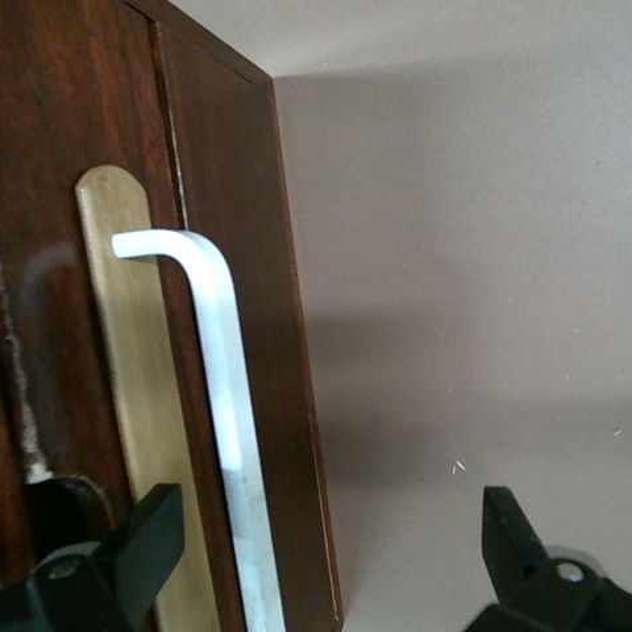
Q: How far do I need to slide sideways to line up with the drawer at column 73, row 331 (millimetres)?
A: left: 71
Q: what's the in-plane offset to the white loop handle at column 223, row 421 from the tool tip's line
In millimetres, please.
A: left: 33, up: 32
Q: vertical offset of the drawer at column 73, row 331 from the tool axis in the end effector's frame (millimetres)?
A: up: 61
